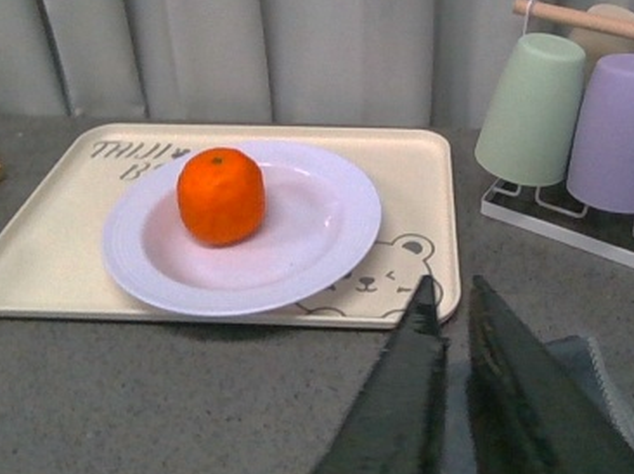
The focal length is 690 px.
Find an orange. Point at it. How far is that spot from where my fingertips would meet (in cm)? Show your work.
Where the fingertips would meet: at (434, 293), depth ≈ 10.0 cm
Orange: at (219, 189), depth ≈ 54.2 cm
Forward = object depth − fingertip depth = 54.2 − 10.0 = 44.2 cm
Right of the fingertips ≈ -13.5 cm
Down from the fingertips ≈ 1.7 cm
Straight-line distance = √(forward² + right² + down²) = √(44.2² + (-13.5)² + 1.7²) = 46.2 cm
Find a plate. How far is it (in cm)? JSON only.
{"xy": [319, 225], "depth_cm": 59.2}
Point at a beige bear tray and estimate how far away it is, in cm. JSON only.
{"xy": [42, 269], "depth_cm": 56.0}
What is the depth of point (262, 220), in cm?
58.7
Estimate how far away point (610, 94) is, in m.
0.508
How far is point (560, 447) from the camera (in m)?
0.067
